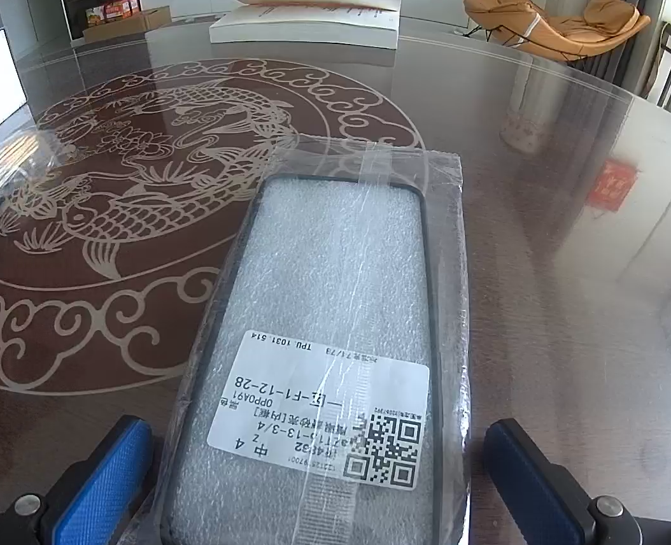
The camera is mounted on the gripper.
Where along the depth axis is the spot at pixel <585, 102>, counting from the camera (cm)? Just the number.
33
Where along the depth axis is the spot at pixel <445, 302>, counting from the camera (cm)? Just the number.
13
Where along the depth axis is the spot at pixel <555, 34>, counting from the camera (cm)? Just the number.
133
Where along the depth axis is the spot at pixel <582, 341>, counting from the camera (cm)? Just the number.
14
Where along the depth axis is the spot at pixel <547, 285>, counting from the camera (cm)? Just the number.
15
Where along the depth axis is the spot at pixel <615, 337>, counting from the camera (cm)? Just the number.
14
